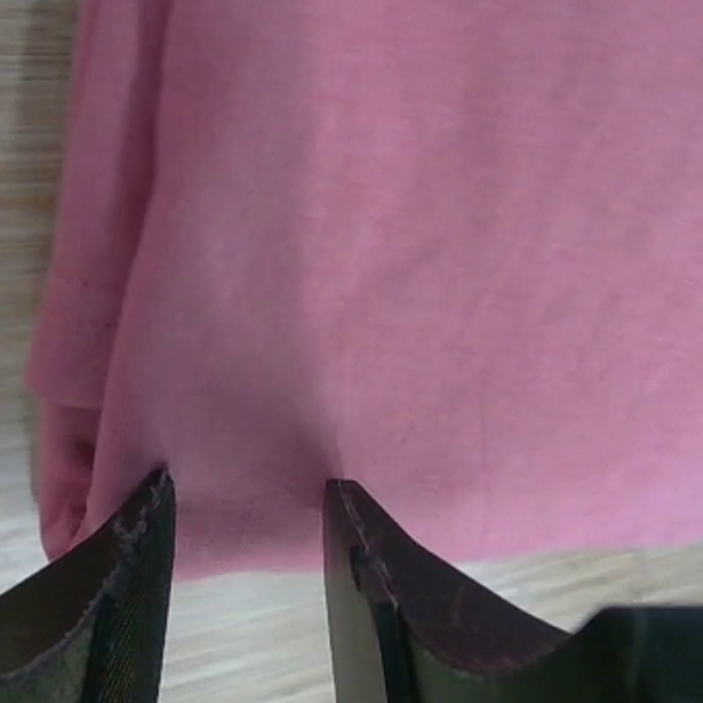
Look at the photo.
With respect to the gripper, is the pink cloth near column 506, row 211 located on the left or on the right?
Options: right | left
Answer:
right
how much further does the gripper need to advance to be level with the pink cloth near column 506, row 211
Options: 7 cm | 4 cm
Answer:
4 cm
